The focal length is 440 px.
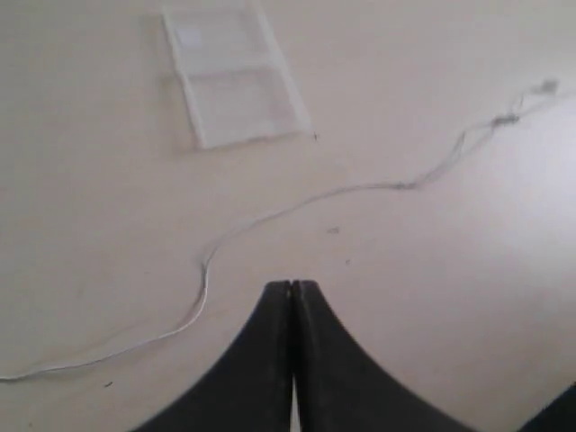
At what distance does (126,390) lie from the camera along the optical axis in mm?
317

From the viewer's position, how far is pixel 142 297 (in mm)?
346

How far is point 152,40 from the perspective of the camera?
46.8cm

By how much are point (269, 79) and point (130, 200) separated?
0.643ft

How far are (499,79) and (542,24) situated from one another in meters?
0.152

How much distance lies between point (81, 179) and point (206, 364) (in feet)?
0.613

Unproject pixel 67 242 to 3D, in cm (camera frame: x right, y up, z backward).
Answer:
(-17.3, -3.7, -35.4)

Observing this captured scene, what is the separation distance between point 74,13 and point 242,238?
301mm

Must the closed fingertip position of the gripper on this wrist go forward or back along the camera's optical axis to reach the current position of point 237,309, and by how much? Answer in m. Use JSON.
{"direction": "forward", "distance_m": 0.236}

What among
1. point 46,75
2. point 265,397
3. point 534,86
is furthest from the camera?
point 534,86

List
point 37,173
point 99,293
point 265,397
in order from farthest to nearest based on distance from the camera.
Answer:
1. point 37,173
2. point 99,293
3. point 265,397

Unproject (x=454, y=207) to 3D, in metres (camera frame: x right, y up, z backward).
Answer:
(0.167, -0.012, -0.442)

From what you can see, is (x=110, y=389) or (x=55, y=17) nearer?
(x=110, y=389)

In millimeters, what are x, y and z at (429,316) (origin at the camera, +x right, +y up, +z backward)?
(124, -104, -385)

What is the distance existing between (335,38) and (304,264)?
0.286 metres

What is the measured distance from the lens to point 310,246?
0.393 meters

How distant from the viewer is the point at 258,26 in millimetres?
507

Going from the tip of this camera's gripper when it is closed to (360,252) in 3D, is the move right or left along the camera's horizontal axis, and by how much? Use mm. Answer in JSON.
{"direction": "right", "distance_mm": 65}

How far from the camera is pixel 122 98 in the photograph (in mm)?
426

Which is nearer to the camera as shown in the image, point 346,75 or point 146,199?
point 146,199

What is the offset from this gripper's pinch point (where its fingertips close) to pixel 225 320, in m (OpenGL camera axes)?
(-0.050, -0.067, -0.230)

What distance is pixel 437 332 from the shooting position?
38.0 cm

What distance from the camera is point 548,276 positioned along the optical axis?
16.80 inches

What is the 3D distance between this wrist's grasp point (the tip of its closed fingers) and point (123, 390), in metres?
0.252

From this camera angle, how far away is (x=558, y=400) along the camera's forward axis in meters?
0.376

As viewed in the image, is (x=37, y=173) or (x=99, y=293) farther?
(x=37, y=173)

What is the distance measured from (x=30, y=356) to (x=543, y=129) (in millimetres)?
553
